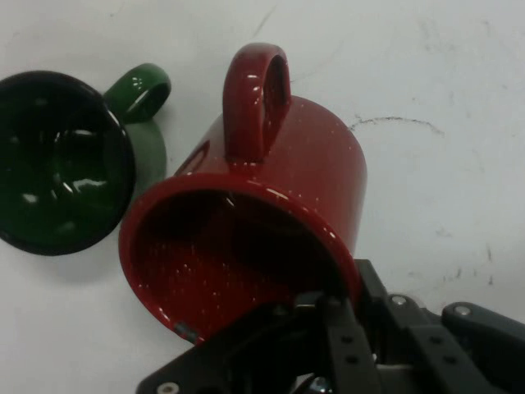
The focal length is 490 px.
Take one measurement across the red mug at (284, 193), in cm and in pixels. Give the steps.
Physical size ~ 10.3 cm
Edges: (188, 335), (337, 117)
Apparent size = sqrt((337 - 188)**2 + (335 - 117)**2) = 264 px
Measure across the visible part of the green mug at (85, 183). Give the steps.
Physical size ~ 8.2 cm
Edges: (85, 84), (85, 247)
Apparent size = 247 - 84 = 163 px
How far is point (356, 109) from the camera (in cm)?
30.8
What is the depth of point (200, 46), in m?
0.311
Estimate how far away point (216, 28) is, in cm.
30.9
